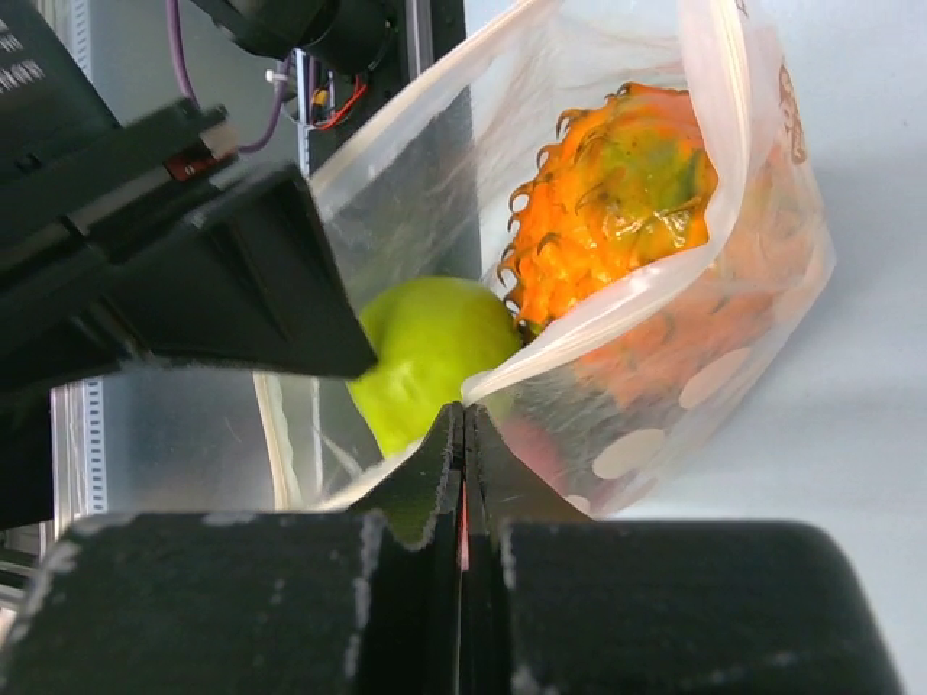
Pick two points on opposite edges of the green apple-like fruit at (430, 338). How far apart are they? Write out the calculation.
True size ≈ 6.3 cm
Endpoints: (357, 406), (486, 287)
Size in pixels = √((486 − 357)² + (406 − 287)²) = 176 px
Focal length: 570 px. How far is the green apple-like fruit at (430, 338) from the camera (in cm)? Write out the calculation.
Depth = focal length × true size ÷ size in pixels = 570 × 6.3 ÷ 176 = 20.4 cm
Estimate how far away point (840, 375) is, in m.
0.300
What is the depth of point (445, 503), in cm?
8.4
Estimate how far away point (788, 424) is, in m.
0.312
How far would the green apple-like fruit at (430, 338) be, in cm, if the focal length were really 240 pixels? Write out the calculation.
Depth = focal length × true size ÷ size in pixels = 240 × 6.3 ÷ 176 = 8.6 cm
